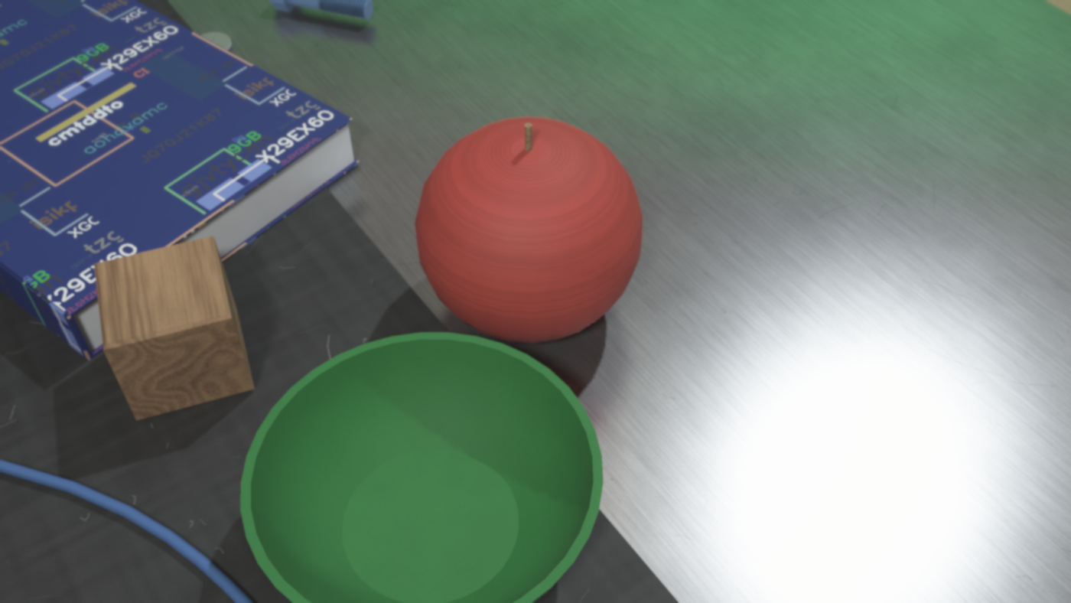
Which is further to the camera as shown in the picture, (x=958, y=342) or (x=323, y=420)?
(x=958, y=342)

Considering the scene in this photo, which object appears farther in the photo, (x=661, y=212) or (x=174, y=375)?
(x=661, y=212)

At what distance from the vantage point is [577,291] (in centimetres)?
36.3

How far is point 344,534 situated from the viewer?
0.346m

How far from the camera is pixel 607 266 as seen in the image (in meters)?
0.365

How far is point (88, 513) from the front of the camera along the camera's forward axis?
0.356 metres

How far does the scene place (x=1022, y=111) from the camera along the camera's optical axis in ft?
1.644

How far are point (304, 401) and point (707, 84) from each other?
0.878 feet

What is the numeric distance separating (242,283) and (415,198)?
82 mm

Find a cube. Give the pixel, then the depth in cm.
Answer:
[171, 327], 35.5 cm

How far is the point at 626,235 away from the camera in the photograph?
36.9cm

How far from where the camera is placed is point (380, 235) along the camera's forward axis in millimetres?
446

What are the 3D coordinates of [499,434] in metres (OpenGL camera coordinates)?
(-0.012, -0.045, -0.364)

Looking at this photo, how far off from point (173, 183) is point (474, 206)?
14.6cm

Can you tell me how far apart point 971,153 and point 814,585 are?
0.237m

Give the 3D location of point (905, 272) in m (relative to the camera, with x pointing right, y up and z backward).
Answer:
(0.149, 0.012, -0.431)

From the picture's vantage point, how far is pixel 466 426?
36.8 cm

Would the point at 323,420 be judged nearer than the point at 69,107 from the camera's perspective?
Yes
